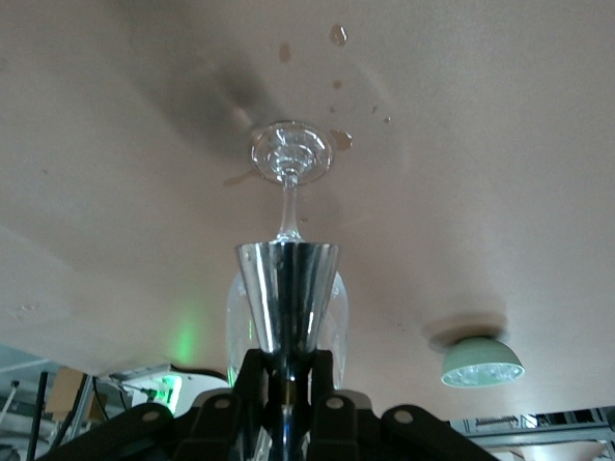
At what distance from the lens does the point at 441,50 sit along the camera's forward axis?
266 mm

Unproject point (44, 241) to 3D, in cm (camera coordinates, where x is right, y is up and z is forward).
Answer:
(-28.7, -1.3, 43.8)

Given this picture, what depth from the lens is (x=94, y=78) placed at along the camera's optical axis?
282mm

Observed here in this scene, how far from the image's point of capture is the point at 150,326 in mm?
625

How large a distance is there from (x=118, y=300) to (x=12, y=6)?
393mm

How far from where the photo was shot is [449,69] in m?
0.277

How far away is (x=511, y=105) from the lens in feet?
0.985

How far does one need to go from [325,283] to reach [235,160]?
8.76 inches

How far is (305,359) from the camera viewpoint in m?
0.147

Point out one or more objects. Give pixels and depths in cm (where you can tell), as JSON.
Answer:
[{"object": "glass", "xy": [292, 154]}, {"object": "jigger", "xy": [288, 289], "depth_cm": 14.5}]

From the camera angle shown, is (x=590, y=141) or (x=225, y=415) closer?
(x=225, y=415)

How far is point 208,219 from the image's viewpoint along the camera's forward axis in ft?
1.343

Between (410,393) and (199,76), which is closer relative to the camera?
(199,76)

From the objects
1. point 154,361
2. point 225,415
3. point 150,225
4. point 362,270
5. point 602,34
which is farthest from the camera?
point 154,361

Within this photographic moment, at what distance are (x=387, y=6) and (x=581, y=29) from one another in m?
0.127

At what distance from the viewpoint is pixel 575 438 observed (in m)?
1.590

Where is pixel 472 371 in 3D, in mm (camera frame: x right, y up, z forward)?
(275, -235, 658)

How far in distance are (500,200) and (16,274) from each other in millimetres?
561
